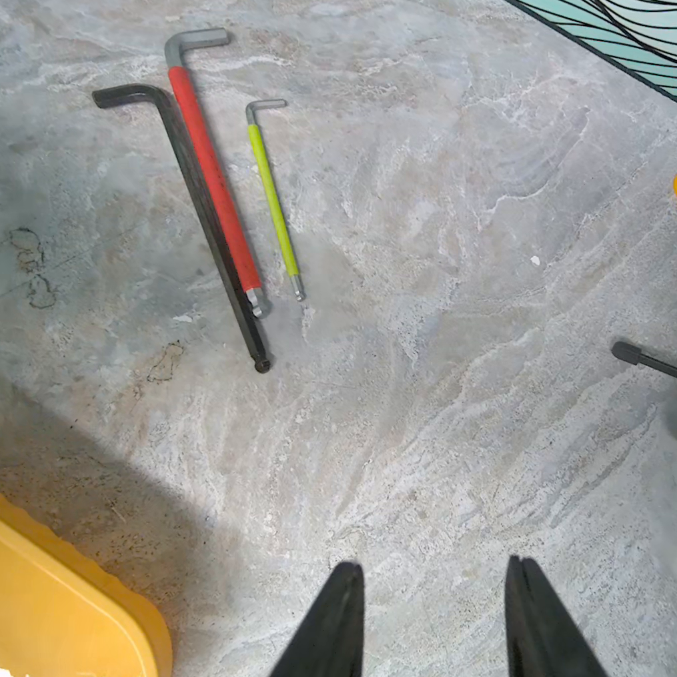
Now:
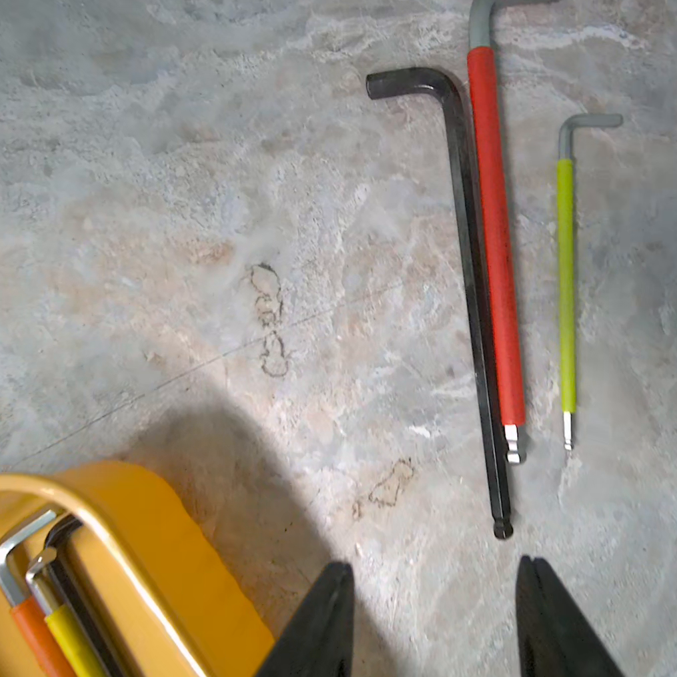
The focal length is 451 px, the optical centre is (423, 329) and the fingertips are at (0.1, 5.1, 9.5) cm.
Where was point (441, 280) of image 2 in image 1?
[179, 213]
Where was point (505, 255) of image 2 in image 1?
[224, 187]
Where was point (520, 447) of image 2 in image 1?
[263, 307]
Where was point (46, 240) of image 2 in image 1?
out of view
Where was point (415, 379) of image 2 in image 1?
[171, 283]
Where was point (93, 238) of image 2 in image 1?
out of view
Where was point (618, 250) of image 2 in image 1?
[305, 174]
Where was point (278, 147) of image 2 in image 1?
[24, 147]
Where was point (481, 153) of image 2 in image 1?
[191, 129]
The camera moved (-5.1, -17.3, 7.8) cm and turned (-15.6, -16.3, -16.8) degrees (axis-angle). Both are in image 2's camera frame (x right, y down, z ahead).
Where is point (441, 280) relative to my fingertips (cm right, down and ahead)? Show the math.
Match in image 1: (179, 213)
Lens distortion: small
With the camera's turn undone = (179, 213) rotated by (15.6, 16.3, 16.8) degrees = (367, 37)
Parallax in y = 37 - 280 = -243 px
Pixels from centre = 37 - 329 = -292 px
Depth = (focal length * move down - pixels from centre * move ahead) / parallax = (451 * (-17.3) - (-292) * 7.8) / (-243) = (-7802.3 - (-2277.6)) / (-243) = -5524.7 / (-243) = 22.7 cm
Right of the camera: about 0.9 cm
Down from the camera: about -2.3 cm
Offset = (right, down, depth) - fingertips = (0.9, -2.3, 22.7) - (0.1, 5.1, 9.5) = (0.8, -7.4, 13.2) cm
Between the fingers? no
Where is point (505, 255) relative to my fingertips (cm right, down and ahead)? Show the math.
Match in image 1: (224, 187)
Lens distortion: small
With the camera's turn undone = (224, 187) rotated by (15.6, 16.3, 16.8) degrees = (415, 14)
Parallax in y = 14 - 255 = -241 px
Pixels from centre = 14 - 329 = -315 px
Depth = (focal length * move down - pixels from centre * move ahead) / parallax = (451 * (-17.3) - (-315) * 7.8) / (-241) = (-7802.3 - (-2457)) / (-241) = -5345.3 / (-241) = 22.2 cm
Right of the camera: about 4.0 cm
Down from the camera: about -3.4 cm
Offset = (right, down, depth) - fingertips = (4.0, -3.4, 22.2) - (0.1, 5.1, 9.5) = (3.9, -8.5, 12.7) cm
Between the fingers? no
